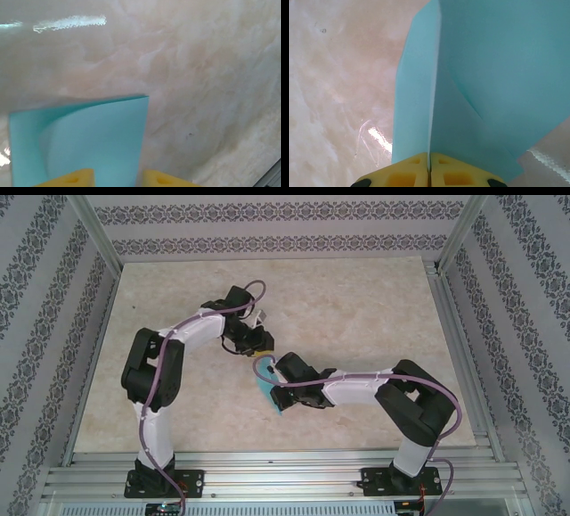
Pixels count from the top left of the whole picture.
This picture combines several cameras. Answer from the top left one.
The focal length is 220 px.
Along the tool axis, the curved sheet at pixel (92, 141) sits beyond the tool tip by 4.9 cm.
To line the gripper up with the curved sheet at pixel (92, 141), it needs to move 1.7 cm left.
